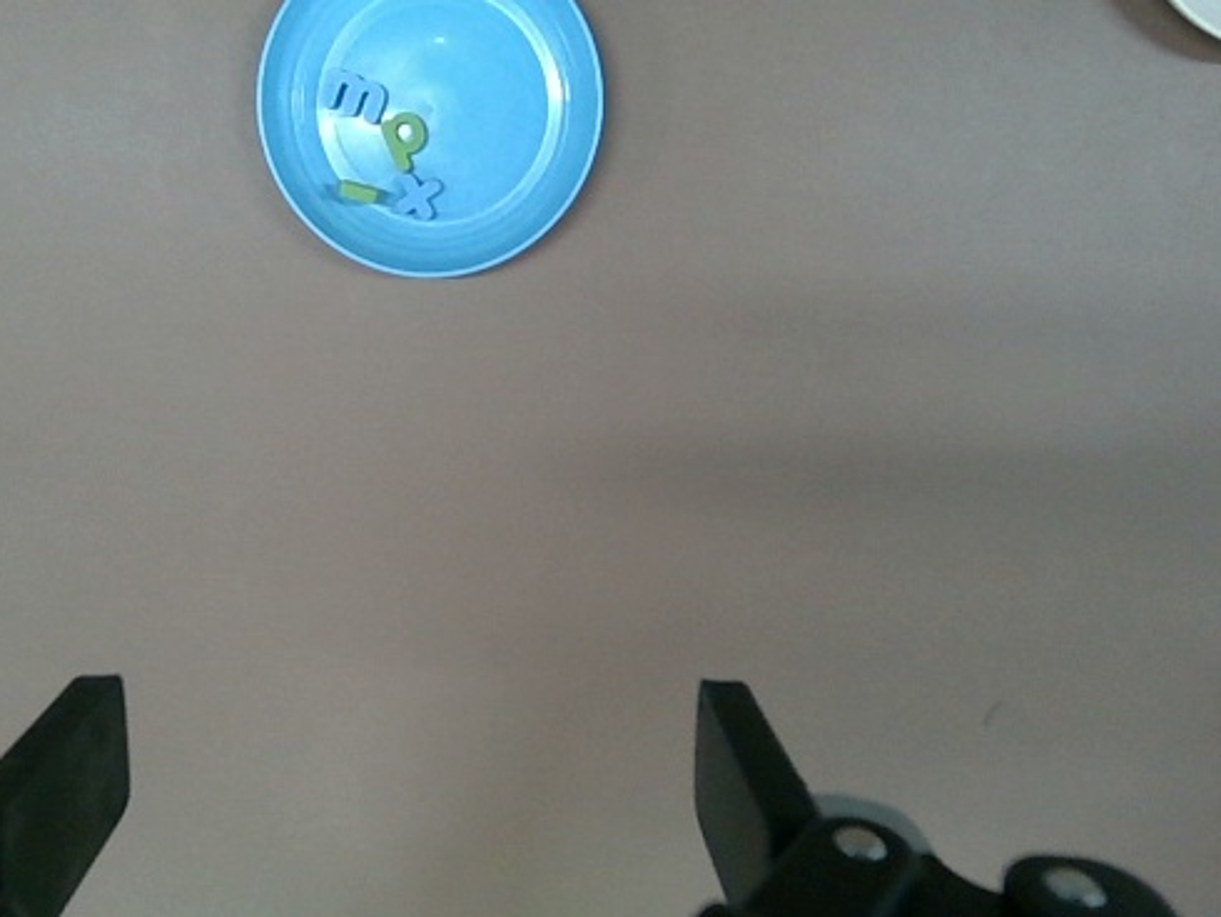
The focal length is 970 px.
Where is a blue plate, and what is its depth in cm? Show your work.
Position in the image: (427, 71)
Opposite edges: (257, 99), (601, 99)
Size in the image = 601 − 257 = 344 px
Real size ≈ 19.8 cm
Depth = focal length × real size / size in the image = 970 × 19.8 / 344 = 55.8 cm
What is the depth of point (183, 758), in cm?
65.3
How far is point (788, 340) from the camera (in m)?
0.59
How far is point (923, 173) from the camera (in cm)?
57.3
